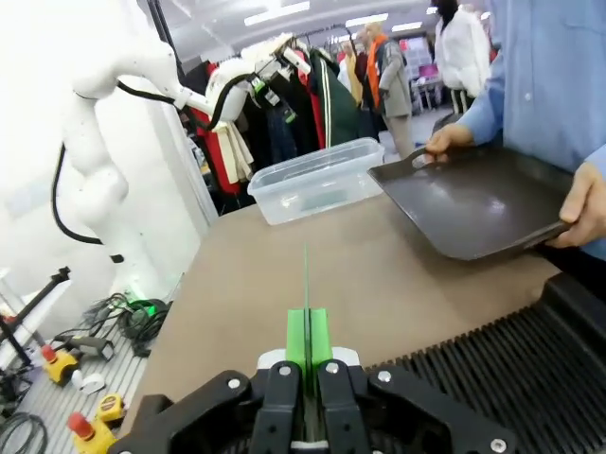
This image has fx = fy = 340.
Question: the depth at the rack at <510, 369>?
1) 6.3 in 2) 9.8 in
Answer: 2) 9.8 in

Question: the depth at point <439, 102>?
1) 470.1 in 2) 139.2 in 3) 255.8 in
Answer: 3) 255.8 in

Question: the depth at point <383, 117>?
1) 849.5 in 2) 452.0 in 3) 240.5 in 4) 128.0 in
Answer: 4) 128.0 in

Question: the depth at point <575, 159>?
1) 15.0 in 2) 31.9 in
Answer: 1) 15.0 in

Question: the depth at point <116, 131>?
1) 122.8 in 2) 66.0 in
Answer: 2) 66.0 in

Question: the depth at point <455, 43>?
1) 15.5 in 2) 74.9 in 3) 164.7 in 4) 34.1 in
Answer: 2) 74.9 in

